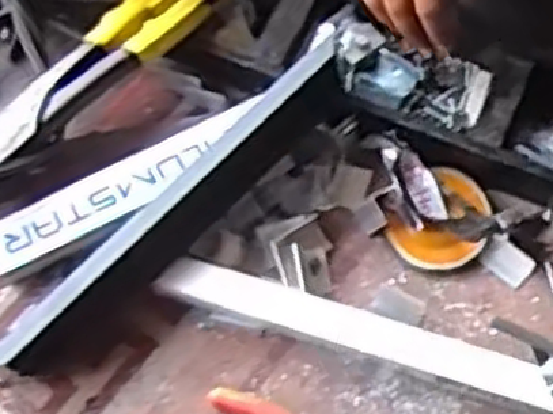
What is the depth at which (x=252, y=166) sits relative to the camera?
0.695 m

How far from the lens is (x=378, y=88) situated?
772 millimetres

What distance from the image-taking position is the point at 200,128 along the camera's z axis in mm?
732

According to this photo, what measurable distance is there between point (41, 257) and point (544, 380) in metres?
0.360

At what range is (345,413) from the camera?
675mm

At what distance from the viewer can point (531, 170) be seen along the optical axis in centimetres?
69.3

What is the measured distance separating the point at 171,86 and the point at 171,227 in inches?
5.56

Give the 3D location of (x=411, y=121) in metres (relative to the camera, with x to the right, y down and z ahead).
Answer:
(0.101, -0.064, 0.731)

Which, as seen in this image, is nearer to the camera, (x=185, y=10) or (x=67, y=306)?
(x=67, y=306)

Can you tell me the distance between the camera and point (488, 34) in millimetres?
761

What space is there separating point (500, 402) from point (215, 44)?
34.5 cm

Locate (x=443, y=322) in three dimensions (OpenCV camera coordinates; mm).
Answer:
(121, 84, 702)

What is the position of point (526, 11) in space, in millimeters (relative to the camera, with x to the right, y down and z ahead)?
(194, -152, 753)

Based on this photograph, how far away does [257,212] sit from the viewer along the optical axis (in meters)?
0.734

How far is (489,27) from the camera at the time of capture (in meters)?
0.759

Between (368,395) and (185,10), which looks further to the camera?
(185,10)

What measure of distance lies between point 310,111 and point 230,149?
63 millimetres

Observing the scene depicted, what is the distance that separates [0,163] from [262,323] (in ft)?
0.711

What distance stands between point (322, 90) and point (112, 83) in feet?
0.528

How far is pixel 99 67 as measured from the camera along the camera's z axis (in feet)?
2.402
